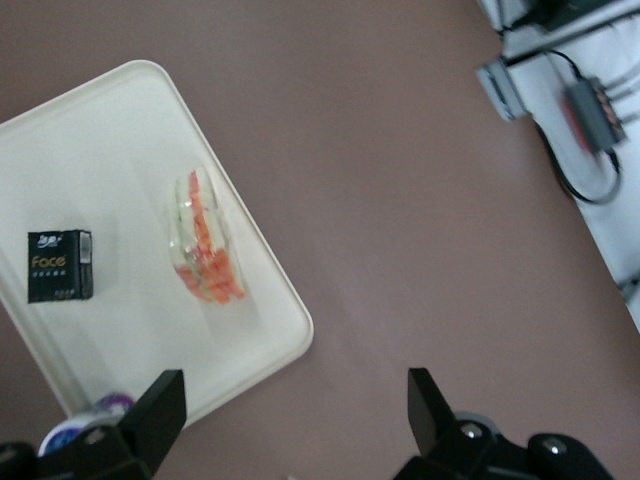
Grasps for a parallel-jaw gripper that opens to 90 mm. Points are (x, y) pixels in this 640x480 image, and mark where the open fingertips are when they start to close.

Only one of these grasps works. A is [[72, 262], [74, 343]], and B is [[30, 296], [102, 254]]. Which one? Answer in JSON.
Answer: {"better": "B", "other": "finger_hits_object"}

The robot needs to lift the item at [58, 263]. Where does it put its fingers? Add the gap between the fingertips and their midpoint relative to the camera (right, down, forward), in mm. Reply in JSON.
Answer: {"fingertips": [[63, 226], [68, 306]], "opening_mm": 85, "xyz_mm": [-273, 27, 403]}

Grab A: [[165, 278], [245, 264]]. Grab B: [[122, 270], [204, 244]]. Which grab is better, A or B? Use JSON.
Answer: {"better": "A", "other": "finger_hits_object"}

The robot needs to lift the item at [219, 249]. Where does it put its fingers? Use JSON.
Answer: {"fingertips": [[161, 250], [231, 230]]}

